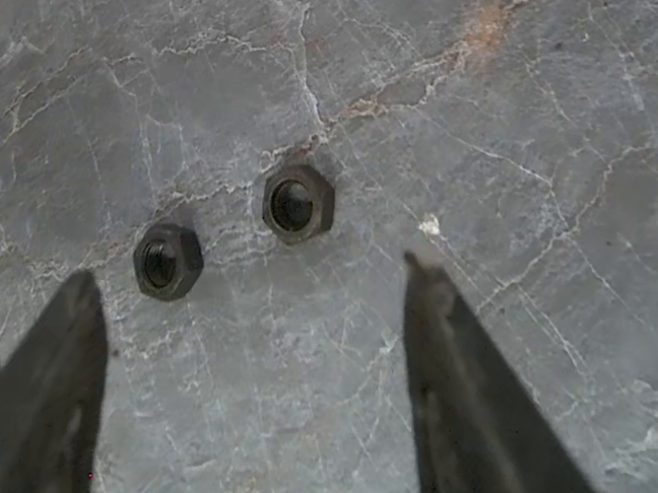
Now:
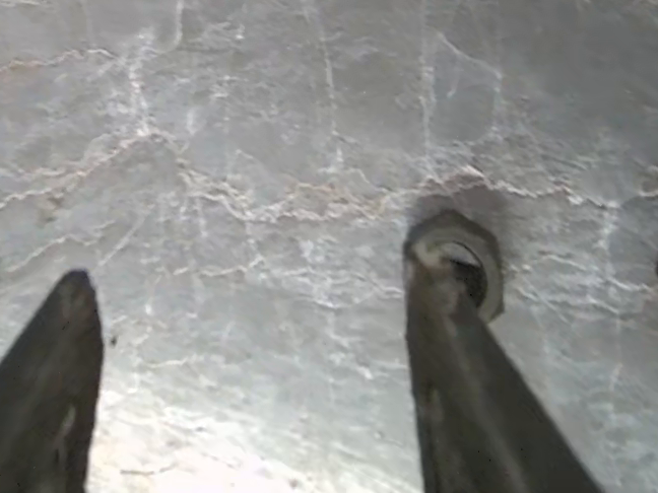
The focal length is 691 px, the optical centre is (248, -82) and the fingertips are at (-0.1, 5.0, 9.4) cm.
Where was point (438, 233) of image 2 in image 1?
[146, 242]
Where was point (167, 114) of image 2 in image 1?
[15, 229]
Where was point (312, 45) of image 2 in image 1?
[84, 151]
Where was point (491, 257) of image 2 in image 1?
[183, 245]
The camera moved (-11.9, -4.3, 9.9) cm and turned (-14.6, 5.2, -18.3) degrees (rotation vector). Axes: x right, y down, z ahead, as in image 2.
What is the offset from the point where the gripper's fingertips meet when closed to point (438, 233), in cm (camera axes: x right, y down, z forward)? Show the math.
Match in image 1: (146, 242)
Lens distortion: small
Corrected for the turn = (146, 242) rotated by (14.6, -5.2, 18.3) degrees = (26, 0)
Parallax in x = 26 - 438 = -412 px
Pixels from centre = 26 - 248 = -222 px
Depth = (focal length × move right - pixels from centre × move ahead) / parallax = (691 × (-11.9) - (-222) × 9.9) / (-412) = (-8222.9 - (-2197.8)) / (-412) = -6025.1 / (-412) = 14.6 cm
Right of the camera ≈ 4.0 cm
Down from the camera ≈ 6.2 cm
Offset = (right, down, depth) - fingertips = (4.0, 6.2, 14.6) - (-0.1, 5.0, 9.4) = (4.1, 1.2, 5.2) cm
If I closed now, would that point be between the fingertips? no
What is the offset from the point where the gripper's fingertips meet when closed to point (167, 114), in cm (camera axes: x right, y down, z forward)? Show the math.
Match in image 1: (15, 229)
Lens distortion: small
Corrected for the turn = (15, 229) rotated by (14.6, -5.2, 18.3) degrees = (-97, -48)
Parallax in x = -97 - 167 = -264 px
Pixels from centre = -97 - 248 = -345 px
Depth = (focal length × move right - pixels from centre × move ahead) / parallax = (691 × (-11.9) - (-345) × 9.9) / (-264) = (-8222.9 - (-3415.5)) / (-264) = -4807.4 / (-264) = 18.2 cm
Right of the camera ≈ -2.2 cm
Down from the camera ≈ 4.8 cm
Offset = (right, down, depth) - fingertips = (-2.2, 4.8, 18.2) - (-0.1, 5.0, 9.4) = (-2.1, -0.2, 8.8) cm
If I closed now, would that point be between the fingertips? no
